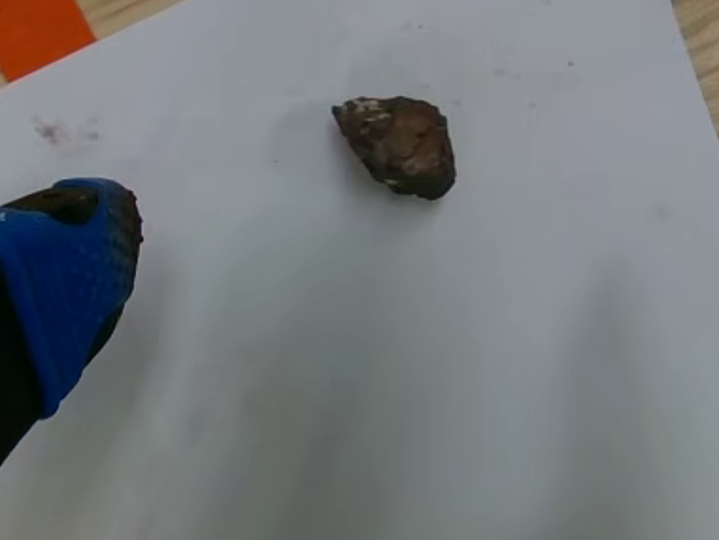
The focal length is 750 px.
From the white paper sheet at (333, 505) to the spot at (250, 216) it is 7.3 centimetres.
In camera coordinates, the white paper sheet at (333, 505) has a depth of 18.3 centimetres.
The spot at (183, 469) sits 17.5 centimetres from the camera.
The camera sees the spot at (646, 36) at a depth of 16.6 centimetres.
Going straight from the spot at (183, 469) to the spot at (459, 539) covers 7.1 centimetres.
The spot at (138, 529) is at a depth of 17.7 centimetres.
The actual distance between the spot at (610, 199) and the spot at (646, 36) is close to 3.8 centimetres.
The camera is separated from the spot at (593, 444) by 19.0 centimetres.
